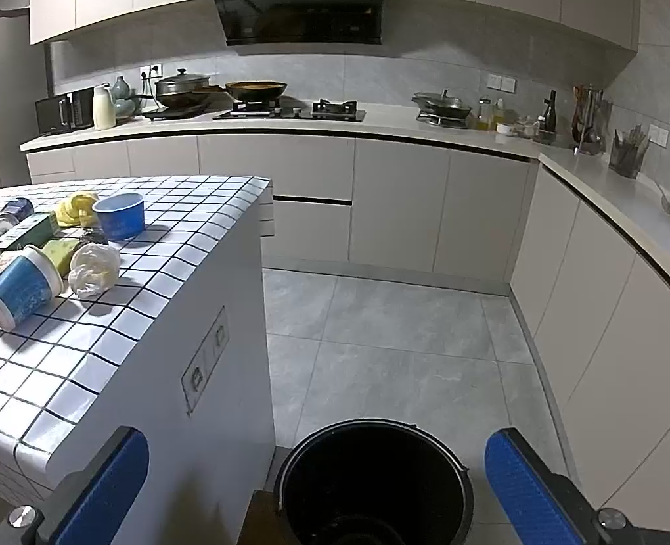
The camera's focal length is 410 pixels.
I need to know which is nearer the camera, the black bucket at 374,509 or the crumpled white bag at 95,269.
[A] the crumpled white bag [B] the black bucket
=> [A]
I want to know how far the tipped blue-and-white cup at 23,285 is from the camera.
[A] 0.18 m [B] 0.34 m
=> [B]
What's the z-distance of the blue bowl at 119,214 from the camera?
[A] 0.51 m [B] 0.16 m [C] 0.09 m [D] 0.29 m
=> [A]
How far from the camera would you say the checked table at 69,380 is?
[A] 0.29 m [B] 0.46 m [C] 0.73 m [D] 1.15 m
=> [A]
Report the point-to-point distance between the spot at pixel 441,222 and the crumpled white bag at 95,269.
[A] 0.84 m [B] 1.71 m
=> [B]
The spot at pixel 413,167 is further than the spot at pixel 325,420 by how much?
[A] 0.46 m [B] 0.92 m
=> [A]
How far is the blue bowl at 119,214 to the tipped blue-and-white cup at 23,285?
[A] 0.20 m [B] 0.42 m
=> [A]
Could you estimate how far the spot at pixel 506,102 is from the camera?
[A] 2.02 m [B] 3.39 m
=> [A]
